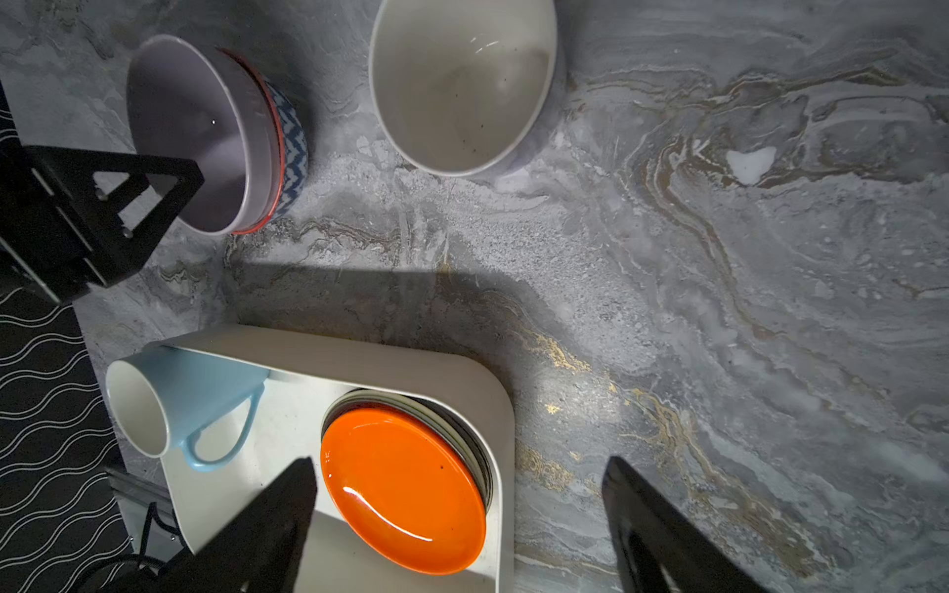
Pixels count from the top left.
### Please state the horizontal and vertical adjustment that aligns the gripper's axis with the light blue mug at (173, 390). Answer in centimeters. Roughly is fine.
23cm left, 10cm down

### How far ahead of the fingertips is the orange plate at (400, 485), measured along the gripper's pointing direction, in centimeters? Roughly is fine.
12cm

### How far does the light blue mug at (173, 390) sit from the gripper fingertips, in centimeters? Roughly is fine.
29cm

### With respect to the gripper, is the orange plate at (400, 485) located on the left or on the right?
Left

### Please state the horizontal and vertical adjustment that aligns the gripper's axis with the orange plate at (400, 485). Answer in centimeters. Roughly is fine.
5cm left, 18cm down

